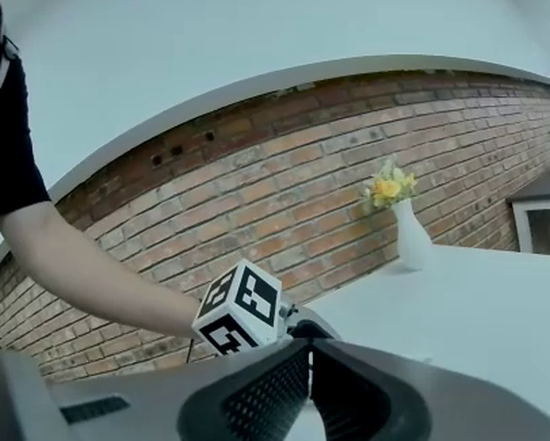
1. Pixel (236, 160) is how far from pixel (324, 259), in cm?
41.8cm.
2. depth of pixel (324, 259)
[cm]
62.2cm.
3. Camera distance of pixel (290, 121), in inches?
25.4in.
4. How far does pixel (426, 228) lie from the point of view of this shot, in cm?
61.5cm.
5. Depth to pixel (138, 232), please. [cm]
64.2cm.
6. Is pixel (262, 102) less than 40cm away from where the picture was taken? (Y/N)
N.
